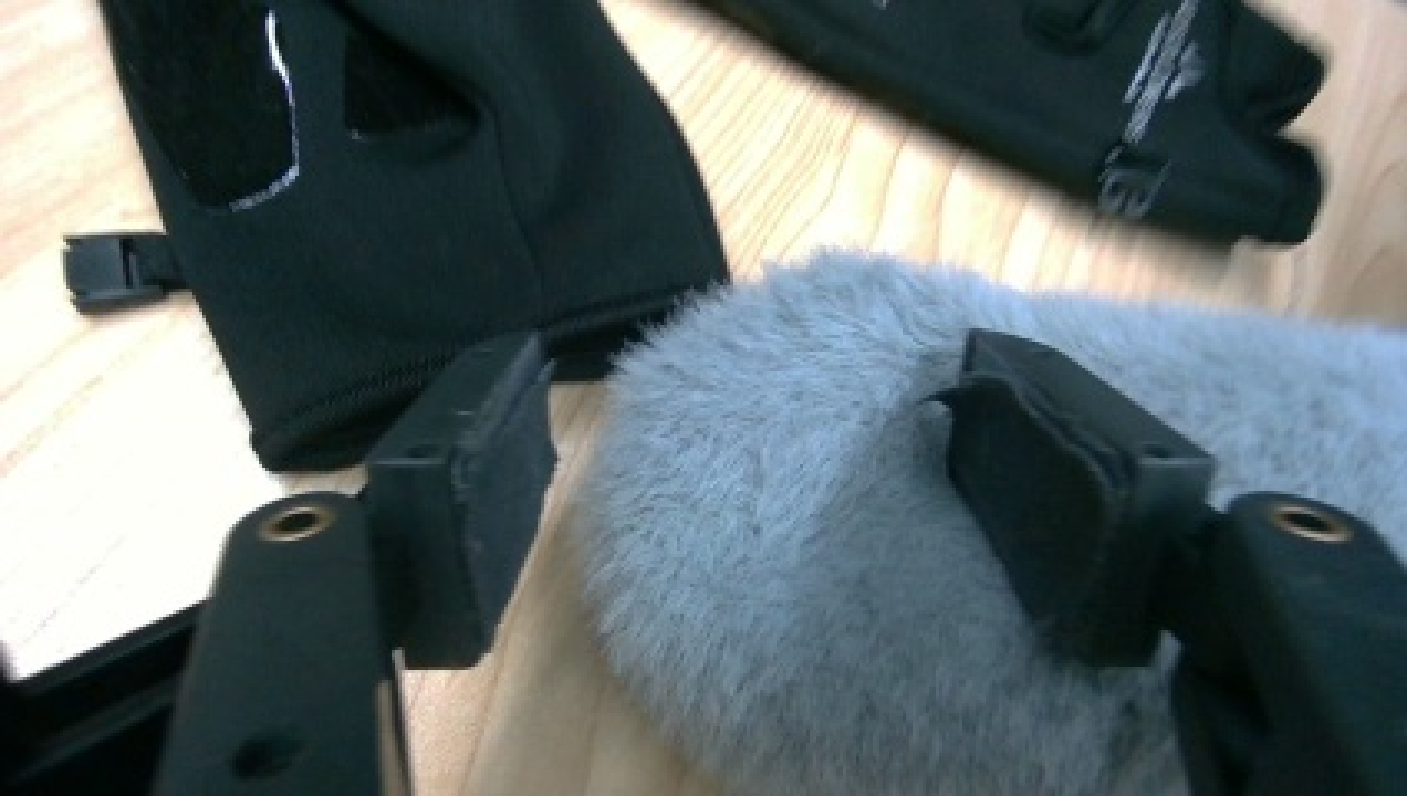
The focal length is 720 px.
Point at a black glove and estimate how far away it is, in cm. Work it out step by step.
Pixel: (426, 184)
Endpoints: (172, 251), (644, 82)
Size in the image = sqrt((644 - 172)**2 + (251 - 82)**2) = 501 px
Real size ~ 9.2 cm
Distance = focal length * real size / size in the image = 720 * 9.2 / 501 = 13.2 cm
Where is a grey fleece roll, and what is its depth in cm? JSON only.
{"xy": [827, 655], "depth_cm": 8.3}
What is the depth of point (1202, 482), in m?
0.067
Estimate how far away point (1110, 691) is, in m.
0.078
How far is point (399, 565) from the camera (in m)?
0.072
